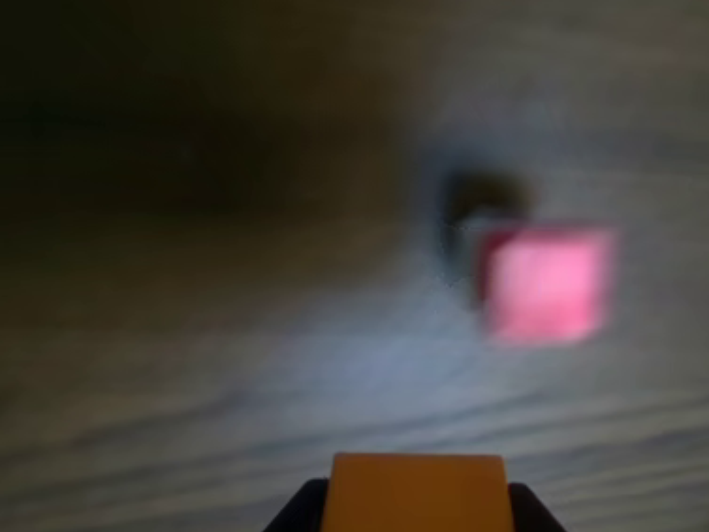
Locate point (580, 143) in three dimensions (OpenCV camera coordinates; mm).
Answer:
(72, -39, 190)

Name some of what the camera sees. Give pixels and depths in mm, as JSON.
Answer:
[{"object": "orange cube", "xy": [416, 523], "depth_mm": 80}, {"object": "pink cube", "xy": [546, 282], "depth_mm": 152}]

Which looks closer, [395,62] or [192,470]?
[395,62]

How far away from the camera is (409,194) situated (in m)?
0.192

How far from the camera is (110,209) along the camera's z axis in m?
0.190

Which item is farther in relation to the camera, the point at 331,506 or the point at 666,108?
the point at 666,108

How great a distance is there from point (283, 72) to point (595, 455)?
0.169 meters

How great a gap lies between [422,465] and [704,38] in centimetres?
17.2

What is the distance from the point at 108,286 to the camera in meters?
0.195

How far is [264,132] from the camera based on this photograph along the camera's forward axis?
0.613 feet

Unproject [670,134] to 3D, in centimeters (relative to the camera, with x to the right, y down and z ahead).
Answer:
(10.3, -4.3, 19.1)

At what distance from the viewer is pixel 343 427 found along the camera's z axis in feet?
0.680

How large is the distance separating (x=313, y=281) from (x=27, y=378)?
95 mm

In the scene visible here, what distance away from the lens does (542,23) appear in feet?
0.600

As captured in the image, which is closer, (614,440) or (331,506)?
(331,506)

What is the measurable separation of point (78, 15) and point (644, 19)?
0.166 meters

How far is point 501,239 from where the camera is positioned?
156 millimetres

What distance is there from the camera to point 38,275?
7.61 inches
